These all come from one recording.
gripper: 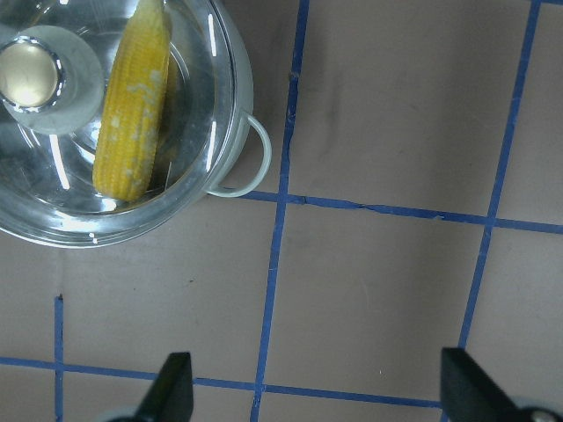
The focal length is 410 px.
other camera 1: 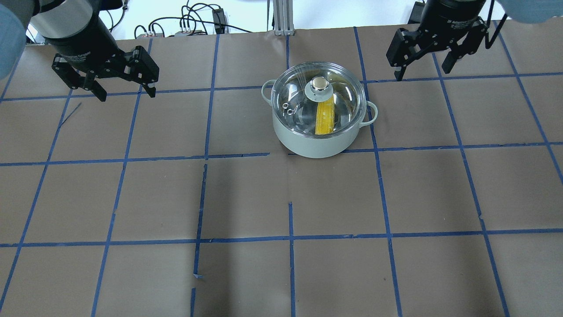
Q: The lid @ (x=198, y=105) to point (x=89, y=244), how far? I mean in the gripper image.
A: approximately 15.8 centimeters
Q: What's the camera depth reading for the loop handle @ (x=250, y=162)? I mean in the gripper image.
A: approximately 44.3 centimeters
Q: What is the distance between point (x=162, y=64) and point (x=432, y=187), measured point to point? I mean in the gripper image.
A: approximately 30.4 centimeters
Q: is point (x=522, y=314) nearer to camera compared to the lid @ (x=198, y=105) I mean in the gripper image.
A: no
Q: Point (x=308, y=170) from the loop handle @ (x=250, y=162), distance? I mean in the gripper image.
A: approximately 6.3 centimeters
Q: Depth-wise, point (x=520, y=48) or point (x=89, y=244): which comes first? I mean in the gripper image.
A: point (x=89, y=244)
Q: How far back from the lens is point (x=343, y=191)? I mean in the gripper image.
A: approximately 45.1 centimeters
